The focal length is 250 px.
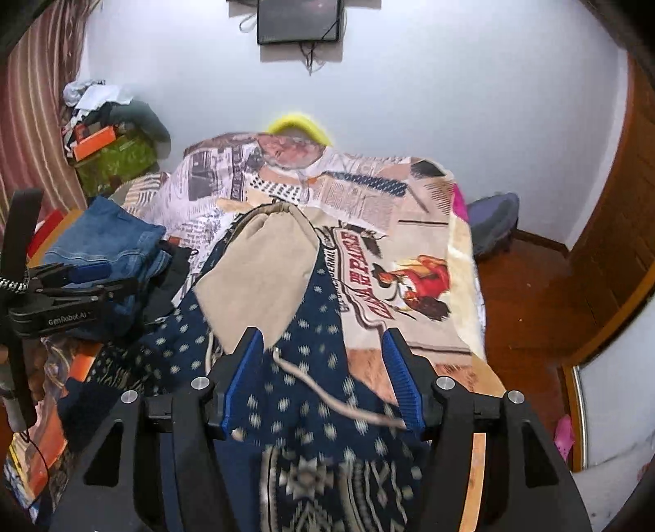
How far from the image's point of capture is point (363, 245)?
49.3 centimetres

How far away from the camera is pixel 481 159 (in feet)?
3.80

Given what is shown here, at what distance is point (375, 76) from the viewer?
38.29 inches

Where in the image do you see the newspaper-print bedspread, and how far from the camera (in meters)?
(369, 197), 0.559 meters

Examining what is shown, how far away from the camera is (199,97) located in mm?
1101

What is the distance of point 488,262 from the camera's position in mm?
1227

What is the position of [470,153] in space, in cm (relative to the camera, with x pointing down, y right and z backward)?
(-63.0, 80.0, -115.1)

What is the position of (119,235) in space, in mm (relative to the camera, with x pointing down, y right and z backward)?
(-58, -374, -342)

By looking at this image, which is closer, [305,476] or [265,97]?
[305,476]

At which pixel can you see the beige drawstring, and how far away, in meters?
[328, 400], 0.184 meters

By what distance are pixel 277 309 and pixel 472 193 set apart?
4.909 ft

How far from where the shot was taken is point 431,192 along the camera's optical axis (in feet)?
1.89

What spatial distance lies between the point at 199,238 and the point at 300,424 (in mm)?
379

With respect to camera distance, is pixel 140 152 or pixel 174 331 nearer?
pixel 174 331

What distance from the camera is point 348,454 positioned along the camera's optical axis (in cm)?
16.2

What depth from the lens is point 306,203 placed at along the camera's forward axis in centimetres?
53.5

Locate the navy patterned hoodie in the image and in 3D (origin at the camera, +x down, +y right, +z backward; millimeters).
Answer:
(311, 369), at (94, -14, -216)

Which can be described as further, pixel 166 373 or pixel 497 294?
pixel 497 294

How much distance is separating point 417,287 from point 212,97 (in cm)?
146.0

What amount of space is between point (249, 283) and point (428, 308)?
28.9 cm
